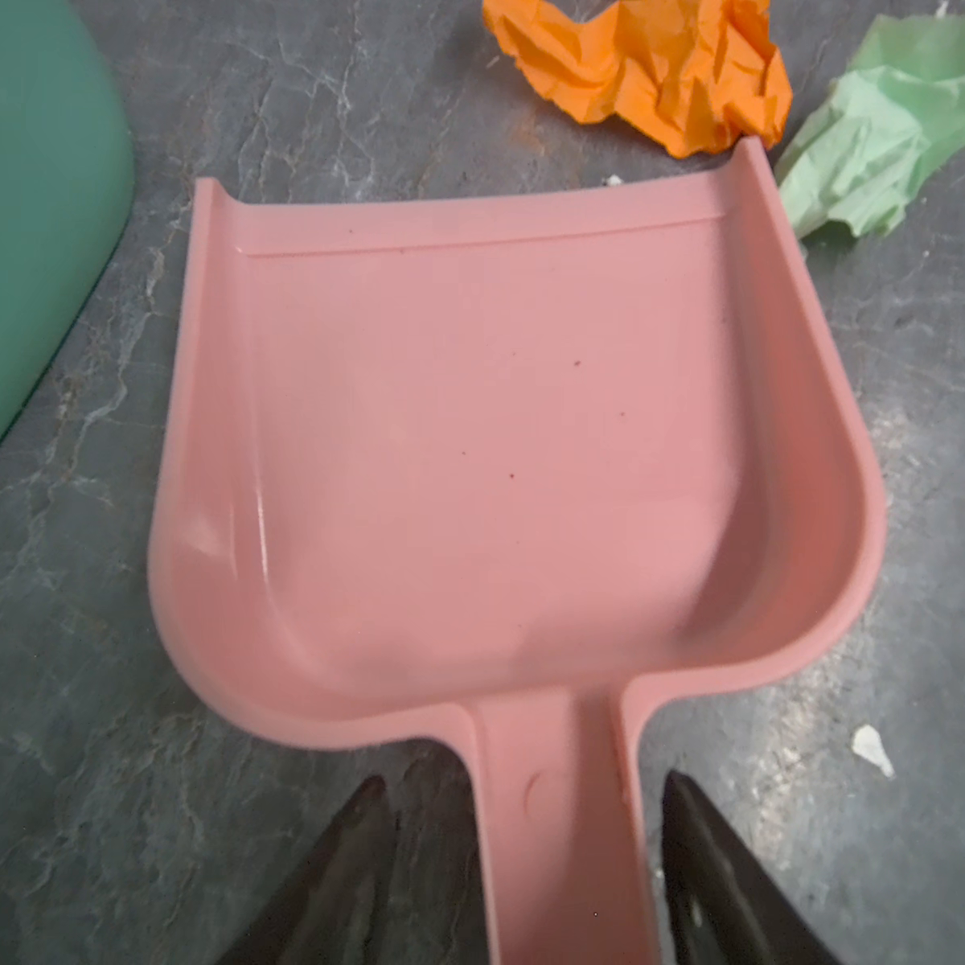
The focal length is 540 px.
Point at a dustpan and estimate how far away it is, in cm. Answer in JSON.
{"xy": [516, 435], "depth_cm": 13.4}
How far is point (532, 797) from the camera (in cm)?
8.7
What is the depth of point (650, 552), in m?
0.128
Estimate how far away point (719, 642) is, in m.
0.117
